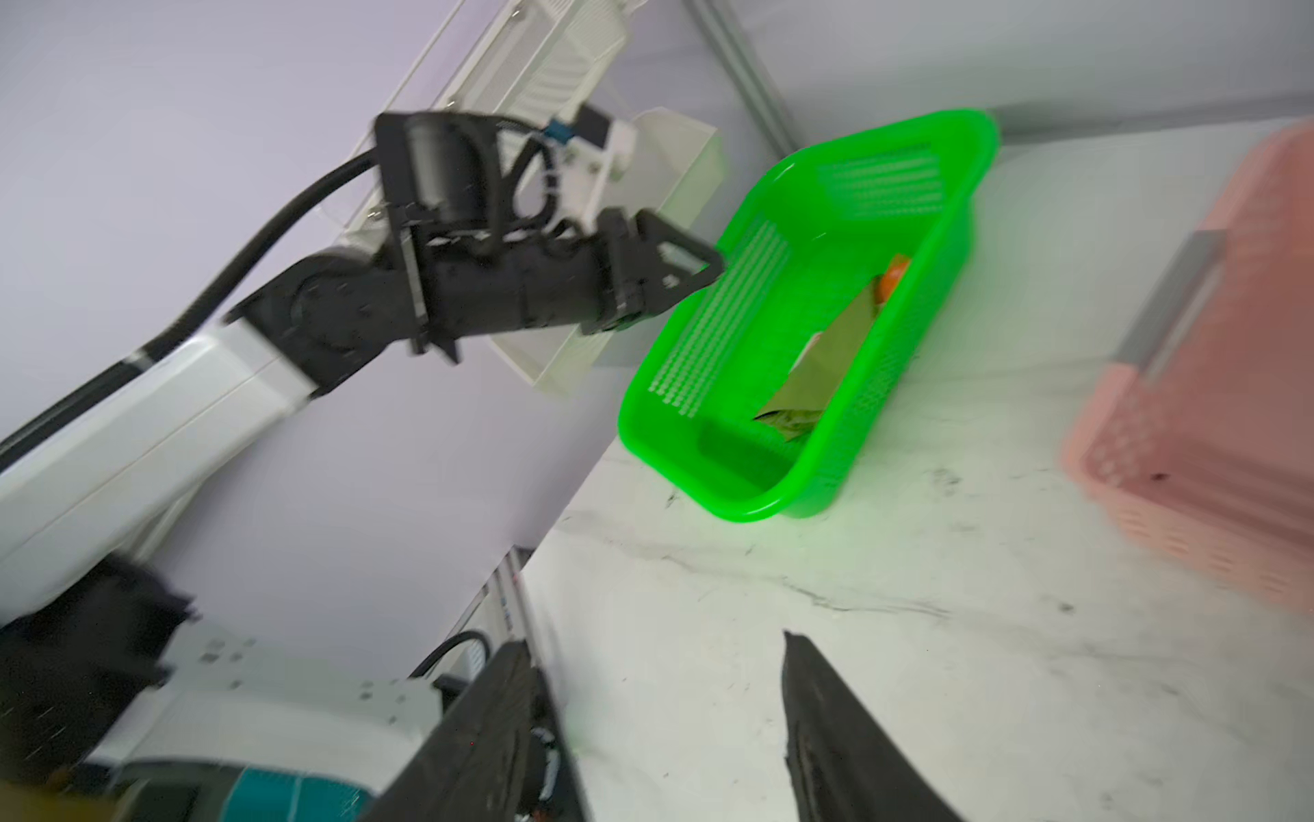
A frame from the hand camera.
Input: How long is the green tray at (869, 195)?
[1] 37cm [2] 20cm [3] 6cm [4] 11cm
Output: [1]
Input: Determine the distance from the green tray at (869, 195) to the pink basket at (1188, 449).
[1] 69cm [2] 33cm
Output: [2]
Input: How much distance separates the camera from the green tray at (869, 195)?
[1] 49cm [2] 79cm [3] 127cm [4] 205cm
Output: [1]
